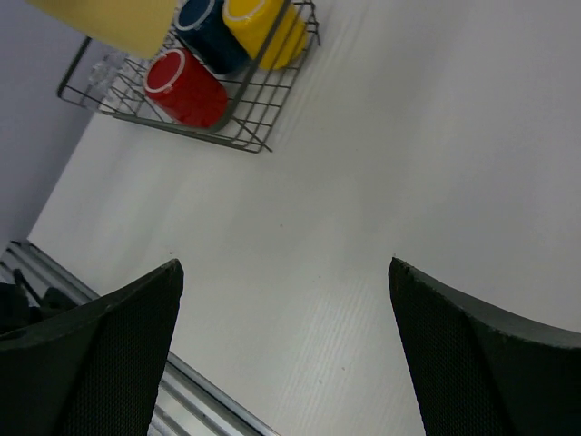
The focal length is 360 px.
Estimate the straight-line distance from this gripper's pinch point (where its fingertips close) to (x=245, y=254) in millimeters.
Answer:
310

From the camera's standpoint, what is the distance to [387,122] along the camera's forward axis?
419 mm

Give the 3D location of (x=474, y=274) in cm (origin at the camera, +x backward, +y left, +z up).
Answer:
(-33.0, -17.4, -5.2)

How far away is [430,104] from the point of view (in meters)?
0.402

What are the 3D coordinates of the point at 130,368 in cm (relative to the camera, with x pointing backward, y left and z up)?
(-9.9, 4.5, -4.2)

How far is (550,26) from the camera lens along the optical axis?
14.46 inches

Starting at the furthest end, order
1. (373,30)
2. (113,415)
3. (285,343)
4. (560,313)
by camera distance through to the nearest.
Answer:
(373,30) → (285,343) → (560,313) → (113,415)

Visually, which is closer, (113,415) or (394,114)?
(113,415)

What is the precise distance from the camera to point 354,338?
362mm

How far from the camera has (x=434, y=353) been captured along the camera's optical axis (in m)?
0.102

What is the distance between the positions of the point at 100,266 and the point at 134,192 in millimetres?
134

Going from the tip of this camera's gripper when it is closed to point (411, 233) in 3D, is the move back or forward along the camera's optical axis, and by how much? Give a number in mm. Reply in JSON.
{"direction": "forward", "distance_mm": 219}

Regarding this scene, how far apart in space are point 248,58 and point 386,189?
12.11 inches

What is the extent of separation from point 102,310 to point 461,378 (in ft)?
0.306

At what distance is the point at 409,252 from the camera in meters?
0.363

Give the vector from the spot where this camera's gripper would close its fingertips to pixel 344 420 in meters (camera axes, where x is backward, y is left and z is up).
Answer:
(-0.193, -0.056, -0.175)

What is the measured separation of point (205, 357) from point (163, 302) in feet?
1.127

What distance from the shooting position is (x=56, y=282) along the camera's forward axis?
2.009ft

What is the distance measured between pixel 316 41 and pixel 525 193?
1.131 feet

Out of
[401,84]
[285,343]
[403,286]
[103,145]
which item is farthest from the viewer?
[103,145]

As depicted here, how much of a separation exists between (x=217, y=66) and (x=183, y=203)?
0.213 m

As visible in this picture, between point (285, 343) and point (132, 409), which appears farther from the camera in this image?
point (285, 343)

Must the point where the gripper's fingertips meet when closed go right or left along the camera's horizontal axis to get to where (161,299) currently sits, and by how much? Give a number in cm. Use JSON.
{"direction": "left", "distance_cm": 4.3}

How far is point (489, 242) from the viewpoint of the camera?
0.332 metres

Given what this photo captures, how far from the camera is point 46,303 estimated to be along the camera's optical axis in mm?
587

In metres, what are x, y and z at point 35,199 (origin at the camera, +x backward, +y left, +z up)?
(-0.747, 0.539, 0.041)

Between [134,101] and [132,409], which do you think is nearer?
[132,409]
